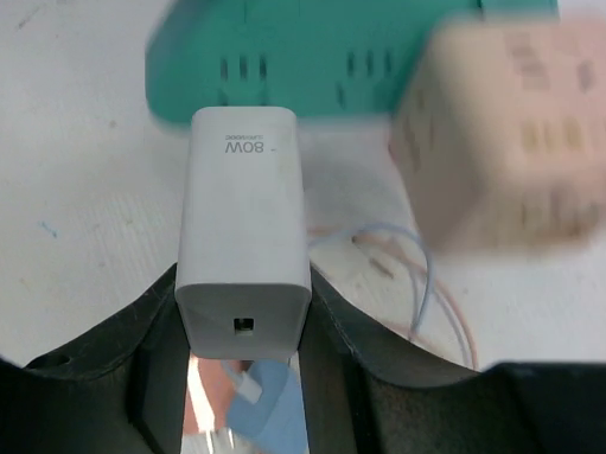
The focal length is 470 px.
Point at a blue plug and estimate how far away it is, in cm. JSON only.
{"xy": [272, 421], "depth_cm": 24.1}
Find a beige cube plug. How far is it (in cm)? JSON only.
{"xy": [506, 128], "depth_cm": 11.7}
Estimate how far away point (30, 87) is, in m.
0.31
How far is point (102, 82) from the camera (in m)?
0.31
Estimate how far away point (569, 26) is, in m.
0.13
